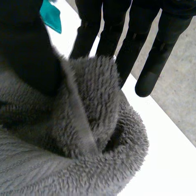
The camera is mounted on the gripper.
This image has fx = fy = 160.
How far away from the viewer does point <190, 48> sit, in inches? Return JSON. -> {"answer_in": 23.1}
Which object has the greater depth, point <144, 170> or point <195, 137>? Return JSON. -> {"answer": "point <195, 137>"}
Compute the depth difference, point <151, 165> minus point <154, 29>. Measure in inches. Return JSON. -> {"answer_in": -11.1}
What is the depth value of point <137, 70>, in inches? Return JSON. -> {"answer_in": 27.3}
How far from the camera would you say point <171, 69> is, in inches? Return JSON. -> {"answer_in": 24.8}
